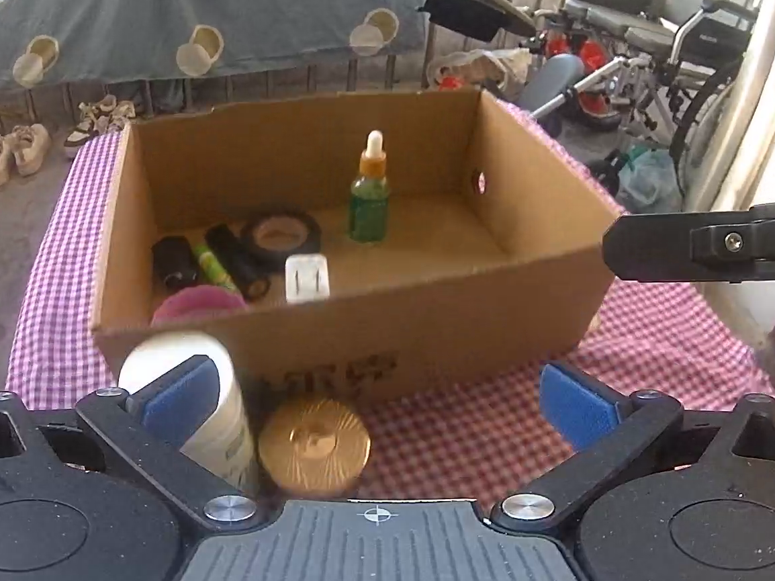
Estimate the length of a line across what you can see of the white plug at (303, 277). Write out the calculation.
True span: about 2.7 cm
Edges: (285, 279), (328, 276)
Apparent span = sqrt((328 - 285)^2 + (279 - 276)^2) = 43 px
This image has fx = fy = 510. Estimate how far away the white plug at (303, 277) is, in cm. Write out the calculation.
Distance from the camera = focal length * true span / apparent span = 510 * 2.7 / 43 = 32.0 cm
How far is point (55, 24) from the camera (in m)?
1.171
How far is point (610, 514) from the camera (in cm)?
5.6
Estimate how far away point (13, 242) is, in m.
1.008
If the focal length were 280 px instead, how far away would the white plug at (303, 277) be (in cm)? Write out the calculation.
Distance from the camera = focal length * true span / apparent span = 280 * 2.7 / 43 = 17.6 cm
